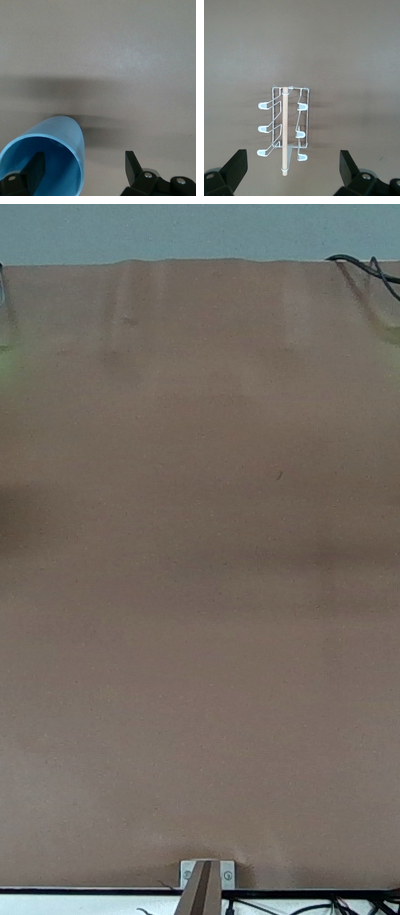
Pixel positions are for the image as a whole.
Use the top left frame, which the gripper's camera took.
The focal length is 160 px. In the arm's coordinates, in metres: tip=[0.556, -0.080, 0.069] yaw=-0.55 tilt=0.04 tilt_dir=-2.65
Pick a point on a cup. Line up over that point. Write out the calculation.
Cup: at (58, 134)
Where the gripper would land: (84, 156)
Error right in the image: about -0.024 m
Error up in the image: about 0.029 m
Image right, in the arm's axes = (cos(yaw), sin(yaw)) = (cos(-0.55), sin(-0.55)) = (0.853, -0.523)
Image up, in the arm's axes = (-sin(yaw), cos(yaw)) = (0.523, 0.853)
Move = error right * image right + error up * image up = -0.024 * (0.853, -0.523) + 0.029 * (0.523, 0.853) = (-0.005, 0.037) m
Target = tip + move = (0.556, -0.080) + (-0.005, 0.037) = (0.551, -0.043) m
Length of the move = sqrt((-0.005)^2 + 0.037^2) = 0.037 m
Lined up before moving (within 0.02 m)? 0.037 >= 0.02, so no
